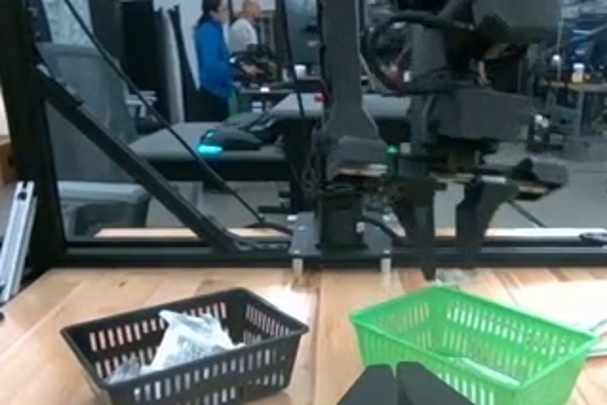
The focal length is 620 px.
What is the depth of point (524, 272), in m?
0.763
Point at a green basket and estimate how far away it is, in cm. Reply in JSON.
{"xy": [503, 354], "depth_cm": 50.0}
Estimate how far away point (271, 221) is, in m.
0.887
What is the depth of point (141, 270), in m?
0.763
